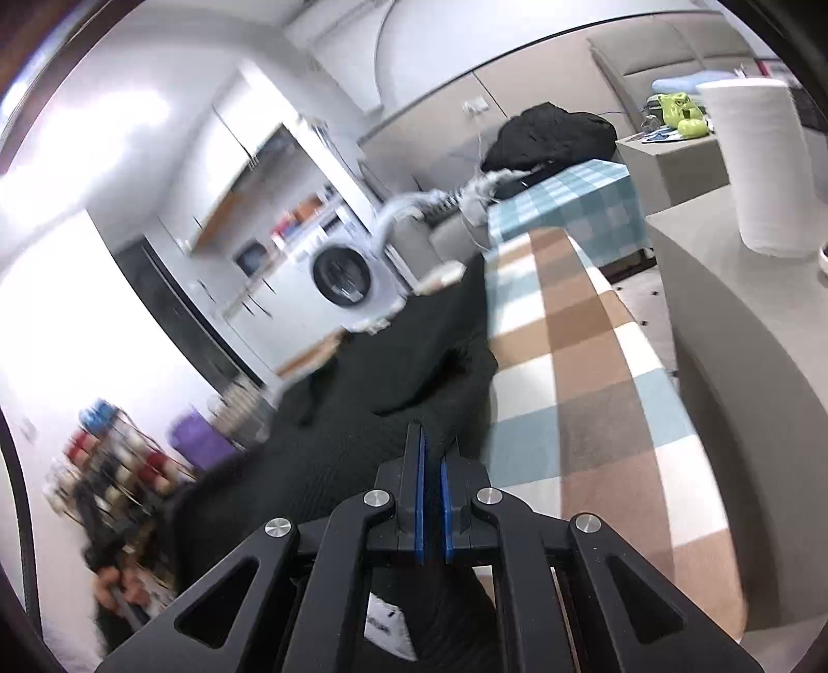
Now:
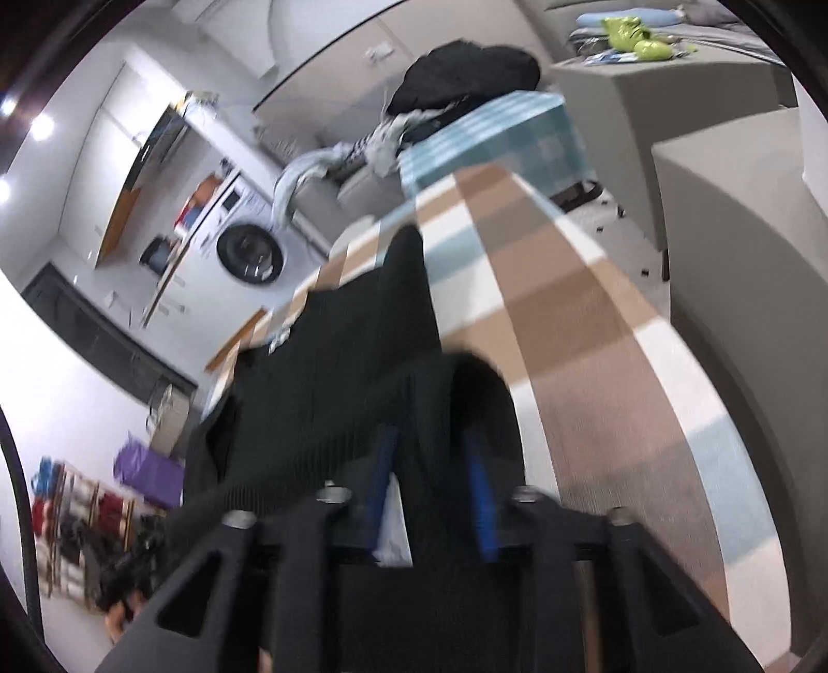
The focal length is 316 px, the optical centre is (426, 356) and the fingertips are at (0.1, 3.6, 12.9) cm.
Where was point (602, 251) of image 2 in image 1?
[614, 293]
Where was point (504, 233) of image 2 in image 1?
[554, 276]
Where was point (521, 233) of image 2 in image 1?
[565, 278]
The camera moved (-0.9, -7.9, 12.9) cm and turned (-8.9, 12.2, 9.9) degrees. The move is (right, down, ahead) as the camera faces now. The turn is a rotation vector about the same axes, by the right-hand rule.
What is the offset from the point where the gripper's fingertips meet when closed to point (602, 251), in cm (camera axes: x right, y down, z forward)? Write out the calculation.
In image 1: (614, 293)
Lens distortion: too large to triangulate
Estimated depth ~ 19.0 cm
Right of the camera ~ 12.5 cm
Down from the camera ~ -7.4 cm
From the fingertips = (right, down, depth) - fingertips = (12.5, -7.4, 19.0) - (0.1, 3.6, 12.9) = (12.4, -11.0, 6.1) cm
Between the fingers? no
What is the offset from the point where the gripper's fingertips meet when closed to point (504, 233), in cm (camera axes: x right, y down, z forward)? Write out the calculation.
In image 1: (554, 276)
Lens distortion: too large to triangulate
Estimated depth ~ 26.4 cm
Right of the camera ~ 7.0 cm
Down from the camera ~ -11.1 cm
From the fingertips = (right, down, depth) - fingertips = (7.0, -11.1, 26.4) - (0.1, 3.6, 12.9) = (6.9, -14.7, 13.5) cm
Between the fingers? no
